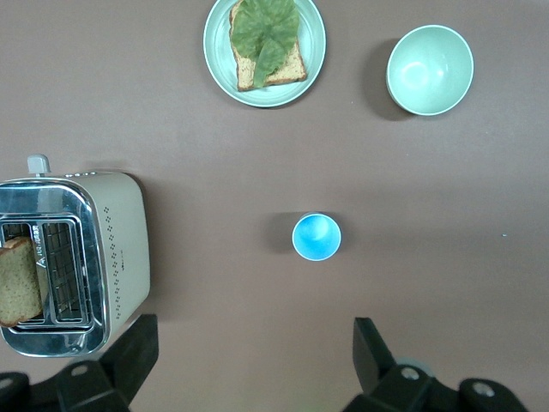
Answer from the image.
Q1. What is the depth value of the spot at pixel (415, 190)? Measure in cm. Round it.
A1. approx. 60 centimeters

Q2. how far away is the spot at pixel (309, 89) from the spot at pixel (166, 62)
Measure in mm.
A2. approx. 248 millimeters

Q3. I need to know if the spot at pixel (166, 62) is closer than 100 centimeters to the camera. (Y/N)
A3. Y

